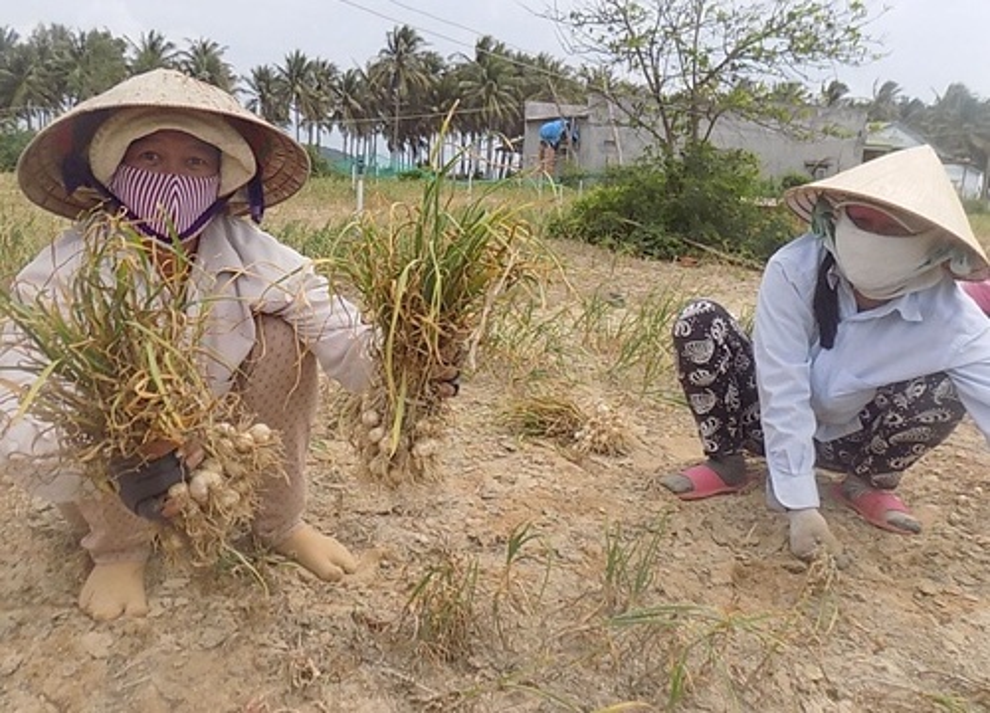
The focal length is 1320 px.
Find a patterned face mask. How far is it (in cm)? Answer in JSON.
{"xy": [167, 201], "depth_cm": 195.7}
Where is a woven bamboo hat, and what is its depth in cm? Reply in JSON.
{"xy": [171, 96], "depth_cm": 190.4}
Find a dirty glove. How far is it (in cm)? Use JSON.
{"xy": [147, 484], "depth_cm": 175.8}
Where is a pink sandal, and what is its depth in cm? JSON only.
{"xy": [874, 508], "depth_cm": 260.3}
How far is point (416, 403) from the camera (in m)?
1.874
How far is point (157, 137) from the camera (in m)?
1.948
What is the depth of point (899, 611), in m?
2.259
